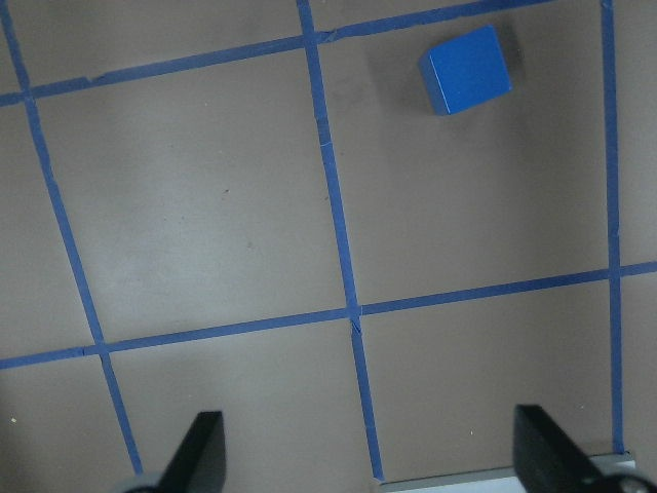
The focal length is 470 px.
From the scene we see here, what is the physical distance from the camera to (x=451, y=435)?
475 millimetres

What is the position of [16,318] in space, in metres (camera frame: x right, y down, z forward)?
(-0.306, 0.073, 0.455)

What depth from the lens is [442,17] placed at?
38.2 cm

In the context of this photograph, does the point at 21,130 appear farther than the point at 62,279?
No

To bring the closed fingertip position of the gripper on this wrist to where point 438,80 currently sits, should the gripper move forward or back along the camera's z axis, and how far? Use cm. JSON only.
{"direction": "forward", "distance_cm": 19.0}

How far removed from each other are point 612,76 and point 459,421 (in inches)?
13.47

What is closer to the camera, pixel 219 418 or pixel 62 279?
pixel 219 418

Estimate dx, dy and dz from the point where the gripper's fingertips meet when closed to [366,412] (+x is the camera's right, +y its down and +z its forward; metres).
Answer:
(0.021, 0.108, 0.311)

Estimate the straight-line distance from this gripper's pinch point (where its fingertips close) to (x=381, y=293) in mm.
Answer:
283

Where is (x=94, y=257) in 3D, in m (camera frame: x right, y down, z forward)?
(-0.222, 0.013, 0.438)

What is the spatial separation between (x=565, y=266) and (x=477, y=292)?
0.08m

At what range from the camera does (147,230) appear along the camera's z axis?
1.414 ft

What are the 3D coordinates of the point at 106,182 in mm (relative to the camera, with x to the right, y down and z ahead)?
(-203, -54, 421)

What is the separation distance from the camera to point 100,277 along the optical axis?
44.3 cm

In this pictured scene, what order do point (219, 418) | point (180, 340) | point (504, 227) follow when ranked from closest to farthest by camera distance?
point (219, 418) → point (504, 227) → point (180, 340)

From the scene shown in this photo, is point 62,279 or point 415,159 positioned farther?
point 62,279

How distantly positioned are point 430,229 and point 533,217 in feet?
0.30

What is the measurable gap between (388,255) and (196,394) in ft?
0.77

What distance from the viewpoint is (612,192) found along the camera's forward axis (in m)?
0.41

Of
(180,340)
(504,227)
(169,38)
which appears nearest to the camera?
(169,38)

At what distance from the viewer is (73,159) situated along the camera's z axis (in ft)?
1.37

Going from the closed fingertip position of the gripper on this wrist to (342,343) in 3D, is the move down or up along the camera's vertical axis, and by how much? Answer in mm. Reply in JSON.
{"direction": "down", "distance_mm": 36}

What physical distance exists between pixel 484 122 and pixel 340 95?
124mm

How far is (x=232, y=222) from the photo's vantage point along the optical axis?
1.403 ft

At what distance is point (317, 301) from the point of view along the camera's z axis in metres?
0.44

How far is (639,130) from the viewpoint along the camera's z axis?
0.40 m

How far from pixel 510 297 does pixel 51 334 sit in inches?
17.28
